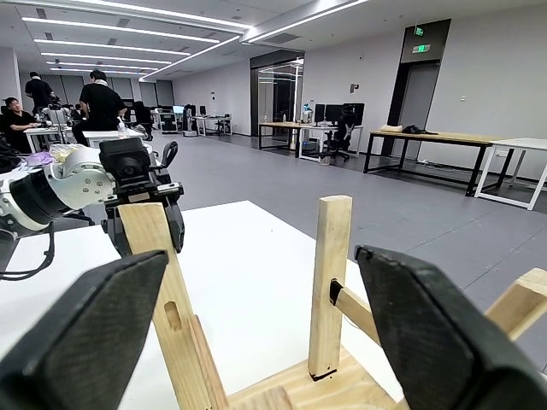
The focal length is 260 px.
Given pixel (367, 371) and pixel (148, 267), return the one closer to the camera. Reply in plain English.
Pixel (148, 267) sits closer.

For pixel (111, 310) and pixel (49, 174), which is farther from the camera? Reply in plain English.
Pixel (49, 174) sits farther back.

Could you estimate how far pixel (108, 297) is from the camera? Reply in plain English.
Depth: 6.5 centimetres.

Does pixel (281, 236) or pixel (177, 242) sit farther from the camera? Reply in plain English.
My answer is pixel (281, 236).

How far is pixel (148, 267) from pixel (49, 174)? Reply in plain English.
30.6 centimetres or so.

